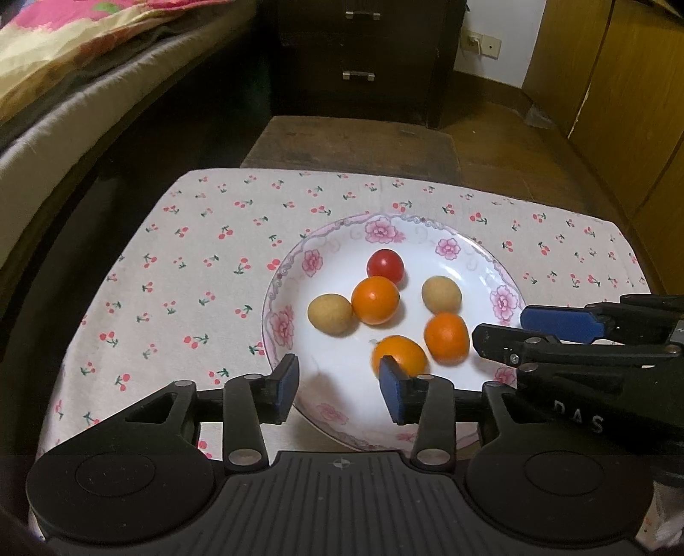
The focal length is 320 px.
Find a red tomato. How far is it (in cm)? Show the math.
Pixel: (385, 263)
Endpoints: (368, 260), (404, 269)
Apparent size = √((404 − 368)² + (269 − 260)²) = 37 px
True size ≈ 2.7 cm
Distance = focal length × true size / apparent size = 320 × 2.7 / 37 = 23.4 cm
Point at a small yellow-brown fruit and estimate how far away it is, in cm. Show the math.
Pixel: (331, 313)
Endpoints: (315, 298), (347, 329)
Apparent size = √((347 − 315)² + (329 − 298)²) = 45 px
True size ≈ 2.9 cm
Distance = focal length × true size / apparent size = 320 × 2.9 / 45 = 20.6 cm
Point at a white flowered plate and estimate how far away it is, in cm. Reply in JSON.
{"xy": [338, 396], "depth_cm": 19.2}
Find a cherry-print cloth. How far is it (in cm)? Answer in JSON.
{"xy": [176, 309], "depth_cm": 23.0}
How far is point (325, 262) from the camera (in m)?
0.24
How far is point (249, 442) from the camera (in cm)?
6.7
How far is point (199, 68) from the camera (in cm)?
42.6
